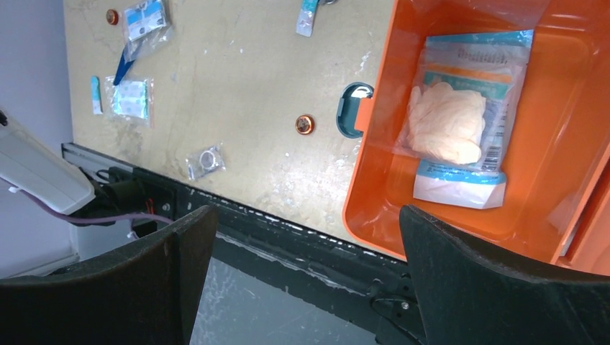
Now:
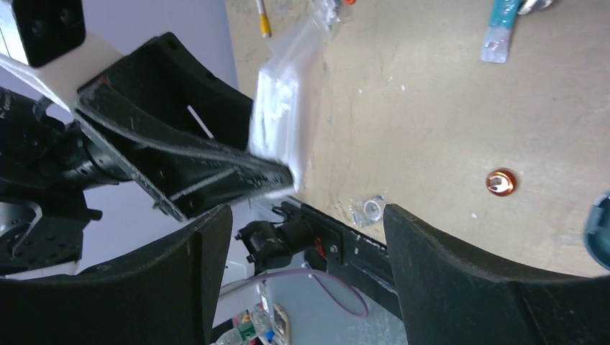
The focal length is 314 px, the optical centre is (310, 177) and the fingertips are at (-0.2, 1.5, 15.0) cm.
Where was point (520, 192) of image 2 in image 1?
[316, 131]
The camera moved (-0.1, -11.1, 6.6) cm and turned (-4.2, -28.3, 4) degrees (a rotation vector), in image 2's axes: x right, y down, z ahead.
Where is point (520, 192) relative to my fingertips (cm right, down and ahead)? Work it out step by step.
Match in image 1: (316, 131)
Lens distortion: small
Without the rotation = (316, 131) rotated by (4.2, 28.3, -4) degrees = (483, 92)
Disparity in y = 92 − 192 = -100 px
Pixels from centre = 92 − 177 = -85 px
Depth = (focal length × move down − pixels from centre × move ahead) ÷ disparity = (314 × (-11.1) − (-85) × 6.6) ÷ (-100) = (-3485.4 − (-561)) ÷ (-100) = -2924.4 ÷ (-100) = 29.2 cm
Right of the camera ≈ 19.7 cm
Down from the camera ≈ 1.4 cm
From the fingertips = (right, down, depth) − fingertips = (19.7, 1.4, 29.2) − (-0.2, 1.5, 15.0) = (19.9, -0.1, 14.2) cm
Between the fingers? no
